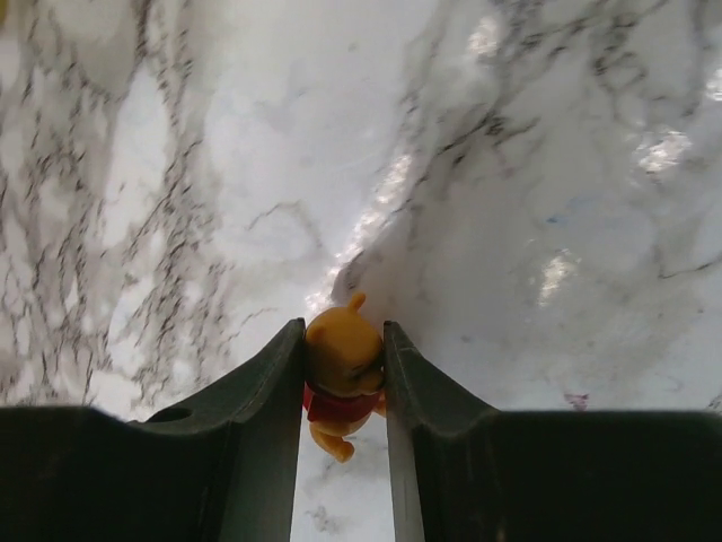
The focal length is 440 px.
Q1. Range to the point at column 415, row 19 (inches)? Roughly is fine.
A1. 5 inches

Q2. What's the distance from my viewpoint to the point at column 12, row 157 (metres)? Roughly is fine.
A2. 0.19 metres

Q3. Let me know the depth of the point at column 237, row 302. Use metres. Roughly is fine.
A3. 0.18 metres

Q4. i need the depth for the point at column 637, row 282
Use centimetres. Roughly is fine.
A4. 13 centimetres

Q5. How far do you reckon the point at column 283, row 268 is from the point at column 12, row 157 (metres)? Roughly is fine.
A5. 0.13 metres

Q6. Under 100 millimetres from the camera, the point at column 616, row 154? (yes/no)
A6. no

